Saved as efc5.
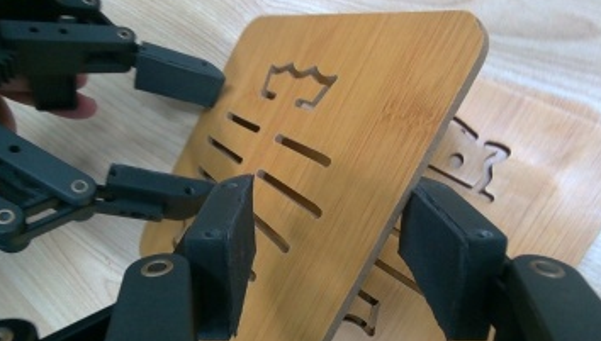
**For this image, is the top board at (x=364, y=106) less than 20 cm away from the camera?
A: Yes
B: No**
A

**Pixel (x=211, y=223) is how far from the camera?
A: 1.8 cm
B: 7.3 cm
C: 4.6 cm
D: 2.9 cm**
B

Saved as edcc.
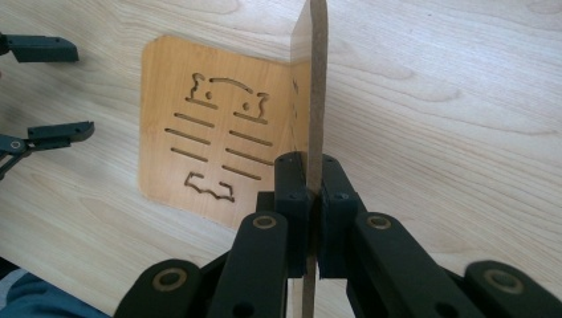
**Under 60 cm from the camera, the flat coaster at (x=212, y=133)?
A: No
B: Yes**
B

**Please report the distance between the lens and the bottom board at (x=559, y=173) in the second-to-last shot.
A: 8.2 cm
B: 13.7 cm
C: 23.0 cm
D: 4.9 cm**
B

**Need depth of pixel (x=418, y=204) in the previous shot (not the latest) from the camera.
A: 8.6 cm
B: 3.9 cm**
A

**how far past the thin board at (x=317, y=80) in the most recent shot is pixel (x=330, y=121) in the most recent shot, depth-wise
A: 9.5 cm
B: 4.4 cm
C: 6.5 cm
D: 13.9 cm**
D

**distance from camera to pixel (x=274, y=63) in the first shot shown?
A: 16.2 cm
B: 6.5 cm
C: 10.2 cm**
A

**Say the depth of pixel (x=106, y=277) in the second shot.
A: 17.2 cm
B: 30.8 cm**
B

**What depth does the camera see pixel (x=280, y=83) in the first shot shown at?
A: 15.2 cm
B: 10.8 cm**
A

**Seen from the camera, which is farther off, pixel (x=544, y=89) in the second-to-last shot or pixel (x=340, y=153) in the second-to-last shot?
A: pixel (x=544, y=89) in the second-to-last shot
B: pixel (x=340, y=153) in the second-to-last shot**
A

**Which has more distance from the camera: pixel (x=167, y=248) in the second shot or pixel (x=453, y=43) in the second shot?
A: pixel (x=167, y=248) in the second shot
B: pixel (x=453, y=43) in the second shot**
A

